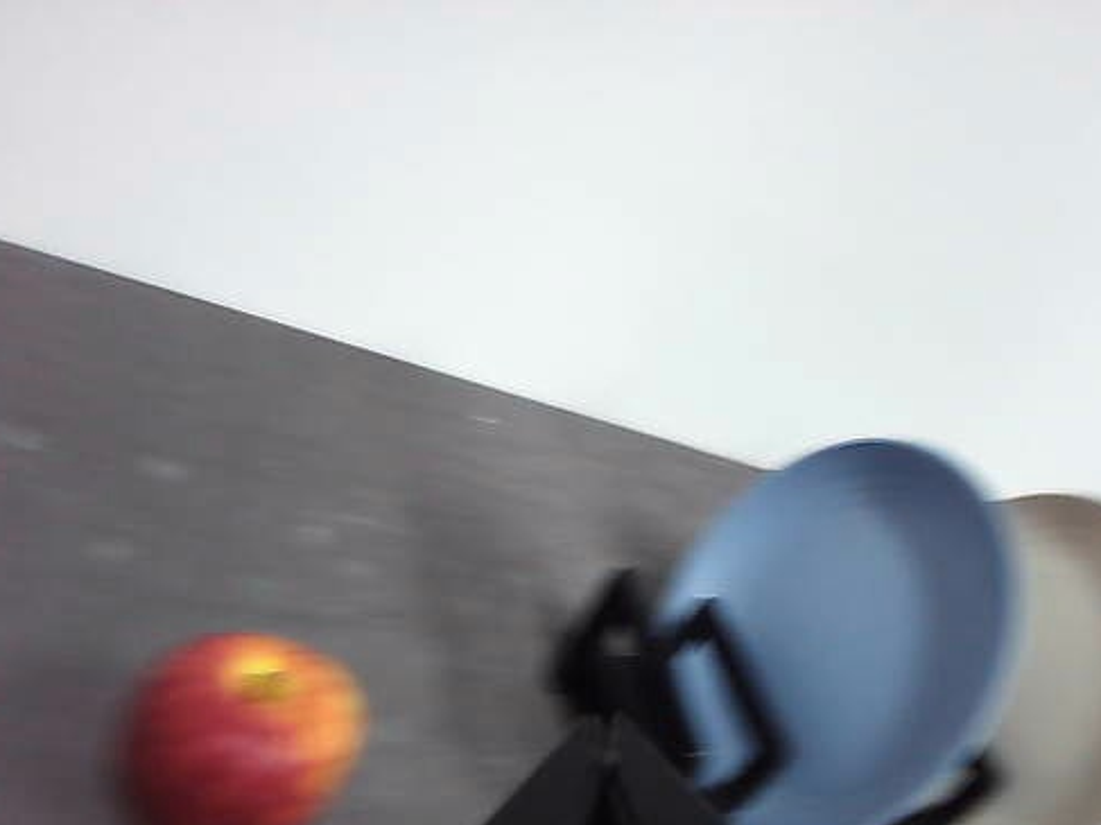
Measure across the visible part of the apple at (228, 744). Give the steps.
True size ≈ 7.8 cm
Edges: (133, 702), (337, 793)
Size in pixels = √((337 - 133)² + (793 - 702)²) = 223 px
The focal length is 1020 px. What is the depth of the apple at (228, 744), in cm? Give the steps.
Distance from the camera = focal length × true size / size in pixels = 1020 × 7.8 / 223 = 35.7 cm
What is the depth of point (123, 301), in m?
0.64
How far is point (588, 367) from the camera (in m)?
0.78
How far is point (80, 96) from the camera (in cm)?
57.9
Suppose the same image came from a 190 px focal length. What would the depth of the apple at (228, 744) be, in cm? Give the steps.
Distance from the camera = focal length × true size / size in pixels = 190 × 7.8 / 223 = 6.6 cm
